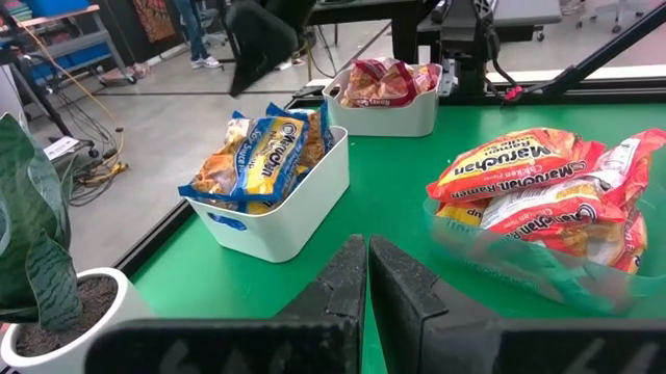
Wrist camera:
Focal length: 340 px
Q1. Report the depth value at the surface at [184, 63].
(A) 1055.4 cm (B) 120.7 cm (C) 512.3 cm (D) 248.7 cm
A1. C

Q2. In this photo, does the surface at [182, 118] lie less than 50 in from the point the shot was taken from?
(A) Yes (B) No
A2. B

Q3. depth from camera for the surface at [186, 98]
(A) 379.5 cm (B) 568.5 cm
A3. A

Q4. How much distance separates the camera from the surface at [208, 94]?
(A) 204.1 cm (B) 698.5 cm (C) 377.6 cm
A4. C

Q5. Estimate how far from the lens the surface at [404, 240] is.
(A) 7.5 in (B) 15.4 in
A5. B

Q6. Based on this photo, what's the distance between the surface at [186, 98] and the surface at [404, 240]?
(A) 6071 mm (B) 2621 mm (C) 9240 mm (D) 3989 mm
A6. D

